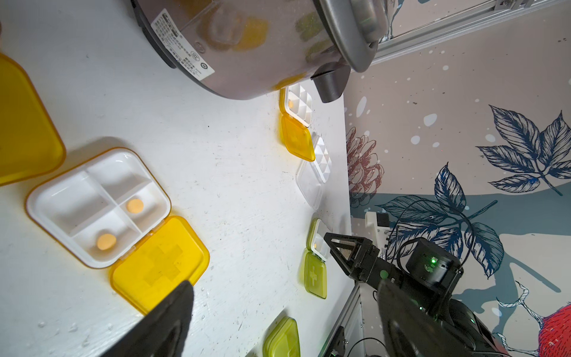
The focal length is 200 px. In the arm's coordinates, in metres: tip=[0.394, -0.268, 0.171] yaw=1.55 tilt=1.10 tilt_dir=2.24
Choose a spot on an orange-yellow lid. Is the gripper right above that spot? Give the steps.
Orange-yellow lid: at (169, 258)
Where the gripper would land: (143, 249)
Offset right in the picture: about 0.024 m
Offset up in the picture: about -0.012 m
Picture right, in the arm's axes = (cos(yaw), sin(yaw)) = (cos(1.55), sin(1.55)) = (0.021, 1.000)
Picture up, in the arm's axes = (-sin(yaw), cos(yaw)) = (-1.000, 0.021)
Move = offset right * picture right + offset up * picture up = 0.024 * (0.021, 1.000) + (-0.012) * (-1.000, 0.021) = (0.013, 0.024) m
New position = tip + move = (0.394, -0.268) + (0.013, 0.024) = (0.407, -0.244) m
Length of the move = sqrt(0.013^2 + 0.024^2) = 0.027 m
Lined up (within 0.02 m)? 0.027 >= 0.02, so no
